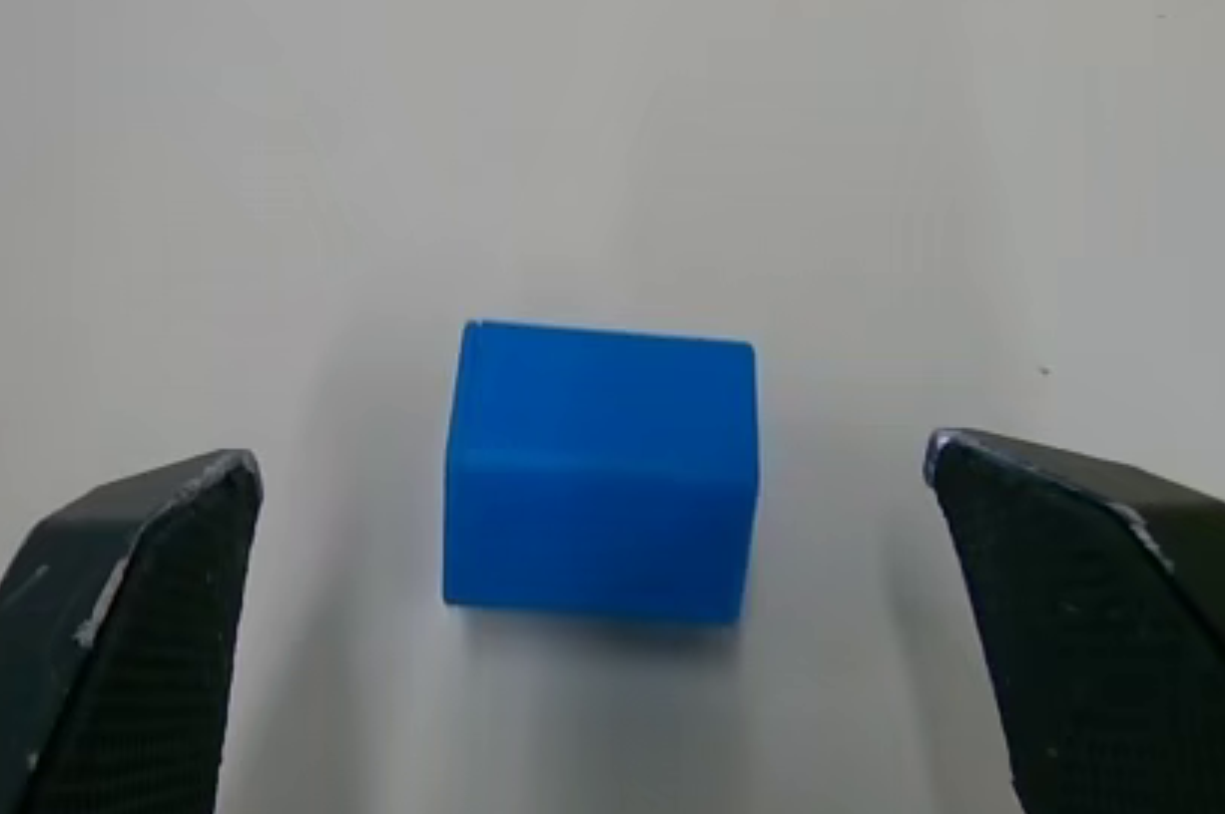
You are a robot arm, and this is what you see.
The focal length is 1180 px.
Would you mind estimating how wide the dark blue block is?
Roughly 2.8cm.
